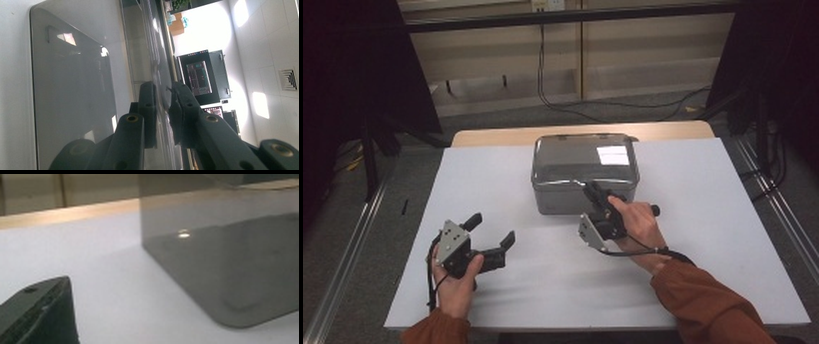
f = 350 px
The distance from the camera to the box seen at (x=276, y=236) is 199 mm.
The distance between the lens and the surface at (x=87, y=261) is 312 mm.
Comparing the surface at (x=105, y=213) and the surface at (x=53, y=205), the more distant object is the surface at (x=53, y=205).
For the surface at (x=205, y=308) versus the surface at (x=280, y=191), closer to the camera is the surface at (x=280, y=191).
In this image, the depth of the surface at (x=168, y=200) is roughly 265 mm.
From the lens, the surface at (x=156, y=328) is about 232 mm away.
